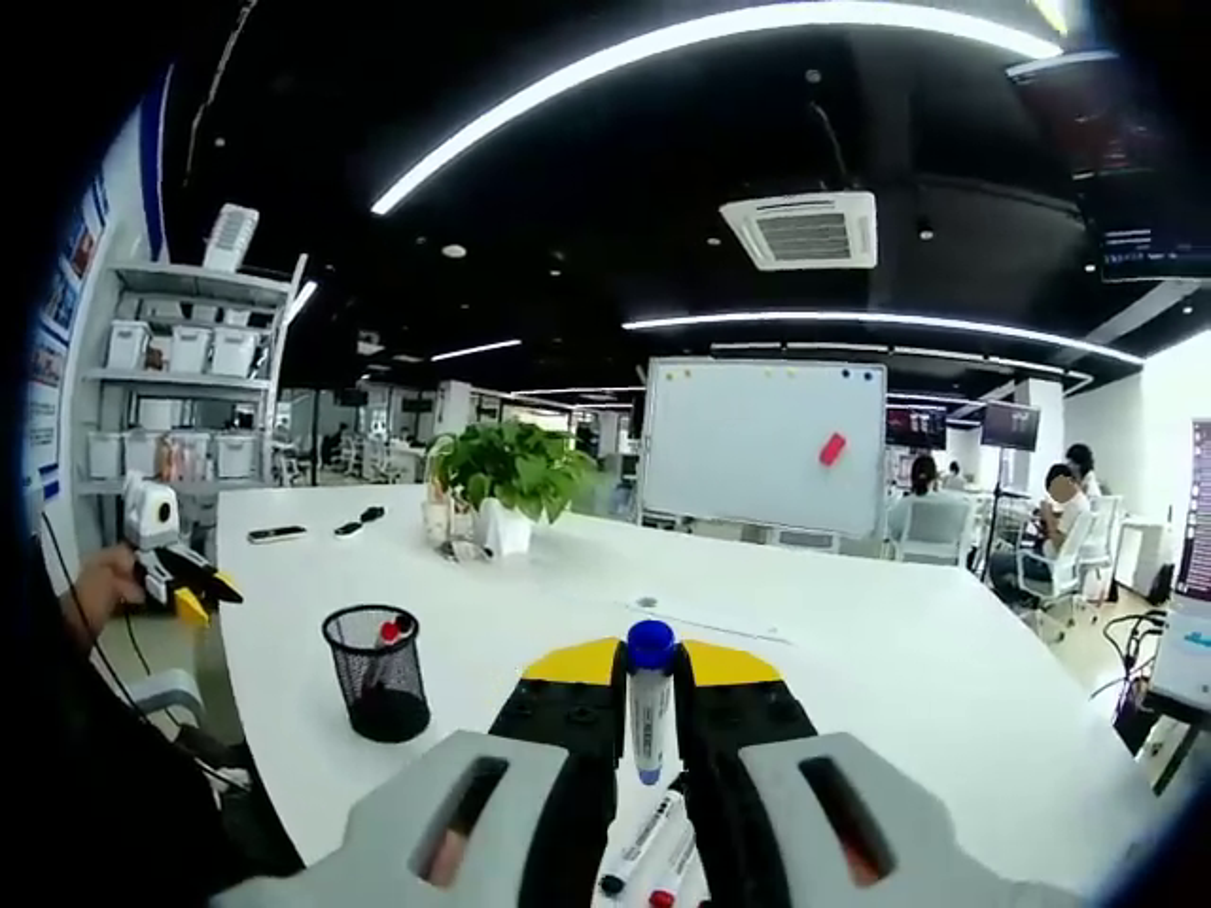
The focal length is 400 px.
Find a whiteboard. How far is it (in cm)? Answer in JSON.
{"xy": [738, 430], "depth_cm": 141.1}
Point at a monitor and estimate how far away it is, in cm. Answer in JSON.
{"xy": [914, 426], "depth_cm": 267.8}
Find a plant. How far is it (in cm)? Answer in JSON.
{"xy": [519, 464], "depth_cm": 78.2}
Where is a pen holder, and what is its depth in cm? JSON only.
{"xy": [385, 698], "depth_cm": 22.9}
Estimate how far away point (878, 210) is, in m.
1.902
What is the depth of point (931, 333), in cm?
376.3
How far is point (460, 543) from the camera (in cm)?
79.5
